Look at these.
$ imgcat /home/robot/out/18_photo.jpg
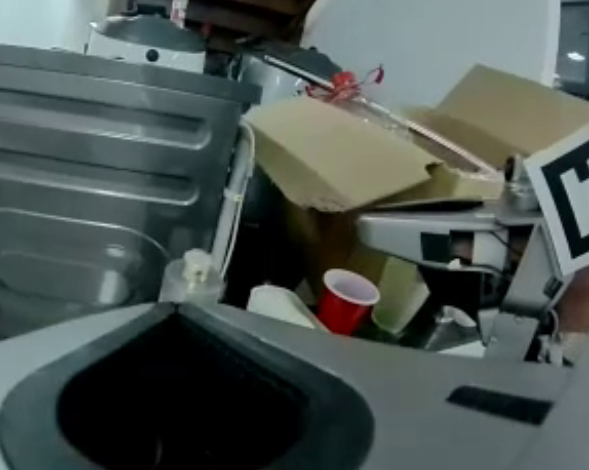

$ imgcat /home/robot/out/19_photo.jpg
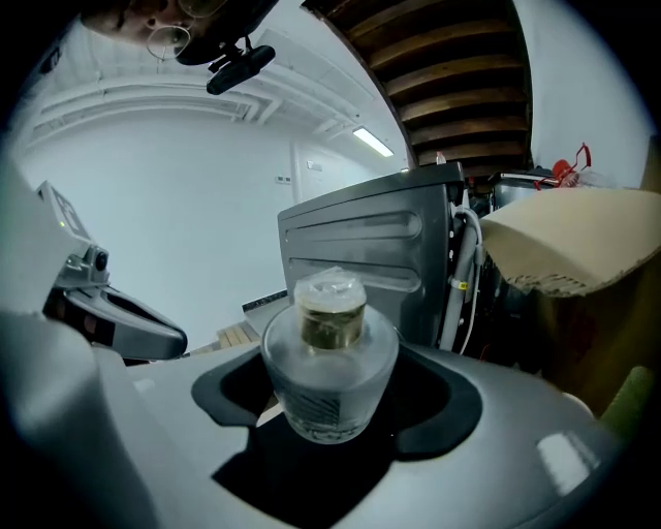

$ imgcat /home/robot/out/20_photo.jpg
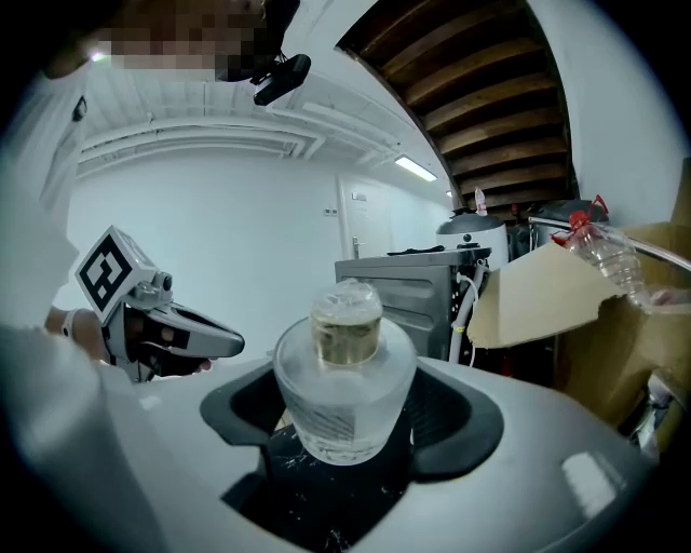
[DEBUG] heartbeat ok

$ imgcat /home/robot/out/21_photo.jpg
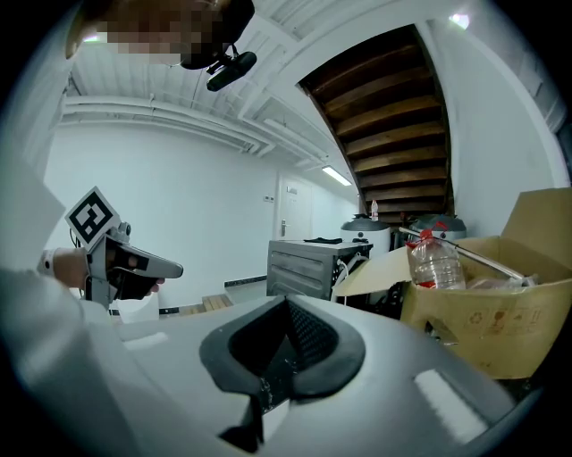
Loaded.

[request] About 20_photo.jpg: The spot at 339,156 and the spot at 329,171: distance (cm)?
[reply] About 35.9 centimetres, straight-line.
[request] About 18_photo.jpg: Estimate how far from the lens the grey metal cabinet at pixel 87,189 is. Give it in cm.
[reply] It's about 39.3 centimetres away.
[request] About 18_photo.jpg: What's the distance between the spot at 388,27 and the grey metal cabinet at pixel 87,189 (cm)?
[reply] 170.7 centimetres
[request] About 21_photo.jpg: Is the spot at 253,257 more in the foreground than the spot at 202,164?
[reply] No.
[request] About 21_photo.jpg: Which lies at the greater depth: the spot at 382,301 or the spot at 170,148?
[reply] The spot at 170,148, it's more distant.
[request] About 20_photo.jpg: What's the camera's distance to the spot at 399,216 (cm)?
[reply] Roughly 305.3 centimetres from the viewpoint.
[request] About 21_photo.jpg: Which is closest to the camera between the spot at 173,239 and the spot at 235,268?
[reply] Should be the spot at 173,239.
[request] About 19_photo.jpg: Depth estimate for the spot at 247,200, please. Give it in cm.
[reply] Roughly 155.6 centimetres from the viewpoint.
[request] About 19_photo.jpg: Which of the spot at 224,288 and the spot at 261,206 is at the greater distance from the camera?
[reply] The spot at 261,206 is further.
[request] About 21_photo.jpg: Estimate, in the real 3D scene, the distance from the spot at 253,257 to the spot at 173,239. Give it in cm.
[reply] That's roughly 125.9 centimetres.
